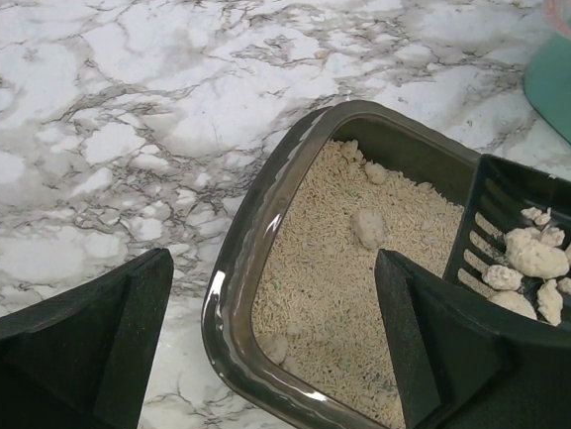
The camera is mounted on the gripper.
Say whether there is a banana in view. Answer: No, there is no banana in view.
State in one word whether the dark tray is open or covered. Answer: Open
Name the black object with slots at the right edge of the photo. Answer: A litter scoop
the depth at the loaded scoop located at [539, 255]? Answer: 8.5in.
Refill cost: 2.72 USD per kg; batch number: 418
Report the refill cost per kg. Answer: 2.72 USD per kg
